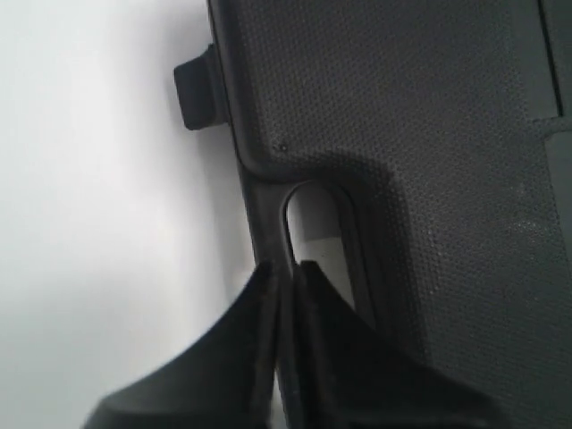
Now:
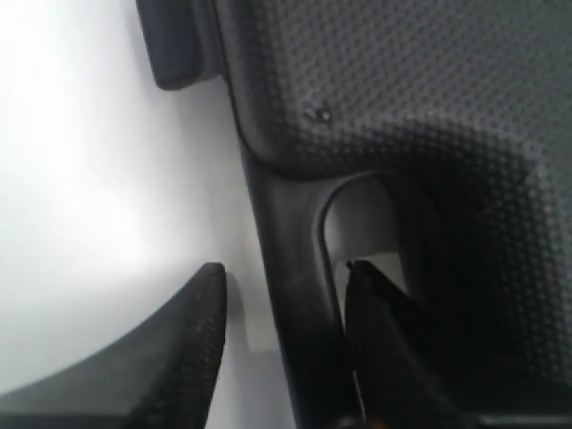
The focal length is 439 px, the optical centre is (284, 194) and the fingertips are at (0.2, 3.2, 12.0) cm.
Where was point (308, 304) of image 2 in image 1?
[275, 256]
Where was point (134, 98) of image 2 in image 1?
[168, 135]
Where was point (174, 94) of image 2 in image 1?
[196, 132]
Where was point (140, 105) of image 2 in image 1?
[171, 140]
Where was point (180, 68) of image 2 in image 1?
[200, 116]
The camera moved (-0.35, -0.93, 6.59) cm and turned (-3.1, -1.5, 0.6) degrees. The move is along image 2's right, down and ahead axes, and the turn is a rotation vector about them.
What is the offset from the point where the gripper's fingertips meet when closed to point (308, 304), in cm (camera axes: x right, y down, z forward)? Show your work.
In image 1: (275, 256)
Lens distortion: small
Without the rotation = (275, 256) rotated by (3.1, 1.5, -0.6) degrees = (287, 232)
Parallax in y = 232 - 304 = -72 px
Pixels from centre = 232 - 194 = 38 px
Depth = (focal length · move down - pixels from centre · move ahead) / parallax = (439 · (-0.93) - 38 · 6.59) / (-72) = (-408.27 - 250.42) / (-72) = -658.69 / (-72) = 9.1 cm
Right of the camera = (x - centre x) · depth / focal length = (308 - 284) · 9.1 / 439 = 0.5 cm
Down from the camera = (y - centre y) · depth / focal length = (304 - 194) · 9.1 / 439 = 2.3 cm
Offset = (right, down, depth) - fingertips = (0.5, 2.3, 9.1) - (0.2, 3.2, 12.0) = (0.3, -0.9, -2.9) cm
Is that point where the fingertips would close? no
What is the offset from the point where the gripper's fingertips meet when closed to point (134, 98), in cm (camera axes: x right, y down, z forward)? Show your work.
In image 1: (168, 135)
Lens distortion: small
Without the rotation = (168, 135) rotated by (3.1, 1.5, -0.6) degrees = (179, 112)
Parallax in x = 179 - 134 = 45 px
Pixels from centre = 179 - 284 = -105 px
Depth = (focal length · move right - pixels from centre · move ahead) / parallax = (439 · (-0.35) - (-105) · 6.59) / 45 = (-153.65 - (-691.95)) / 45 = 538.3 / 45 = 12.0 cm
Right of the camera = (x - centre x) · depth / focal length = (134 - 284) · 12.0 / 439 = -4.1 cm
Down from the camera = (y - centre y) · depth / focal length = (98 - 194) · 12.0 / 439 = -2.6 cm
Offset = (right, down, depth) - fingertips = (-4.1, -2.6, 12.0) - (0.2, 3.2, 12.0) = (-4.3, -5.8, 0.0) cm
Is that point where the fingertips would close? no
